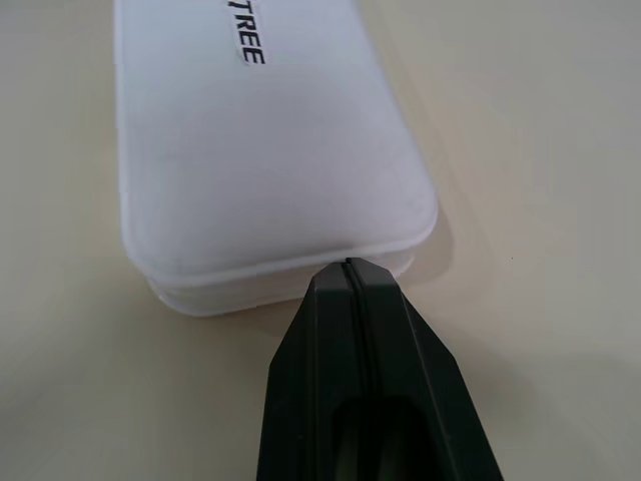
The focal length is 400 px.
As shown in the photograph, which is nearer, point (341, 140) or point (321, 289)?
point (321, 289)

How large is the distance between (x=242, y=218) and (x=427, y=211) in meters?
0.047

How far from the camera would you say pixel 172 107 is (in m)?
0.101

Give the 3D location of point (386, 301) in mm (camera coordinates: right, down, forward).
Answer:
(13, 11, 70)

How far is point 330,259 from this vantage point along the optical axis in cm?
9.0

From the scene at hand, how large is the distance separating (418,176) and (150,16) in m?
0.091

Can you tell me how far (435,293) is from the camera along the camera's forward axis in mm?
115

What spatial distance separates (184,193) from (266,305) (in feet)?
0.115

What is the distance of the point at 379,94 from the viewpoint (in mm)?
114

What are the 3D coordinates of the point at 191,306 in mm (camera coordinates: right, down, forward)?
(-30, 16, 95)

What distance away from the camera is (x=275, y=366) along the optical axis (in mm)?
66

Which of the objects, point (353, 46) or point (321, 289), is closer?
point (321, 289)

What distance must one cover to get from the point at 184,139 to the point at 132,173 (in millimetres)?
15

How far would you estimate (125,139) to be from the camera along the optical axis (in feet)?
0.322

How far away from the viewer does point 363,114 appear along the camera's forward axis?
0.109 m

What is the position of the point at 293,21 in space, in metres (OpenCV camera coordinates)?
(-0.006, -0.067, 0.121)

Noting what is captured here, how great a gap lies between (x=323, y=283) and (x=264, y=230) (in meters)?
0.020

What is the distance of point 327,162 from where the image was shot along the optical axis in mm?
99

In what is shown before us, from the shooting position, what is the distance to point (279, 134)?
100mm
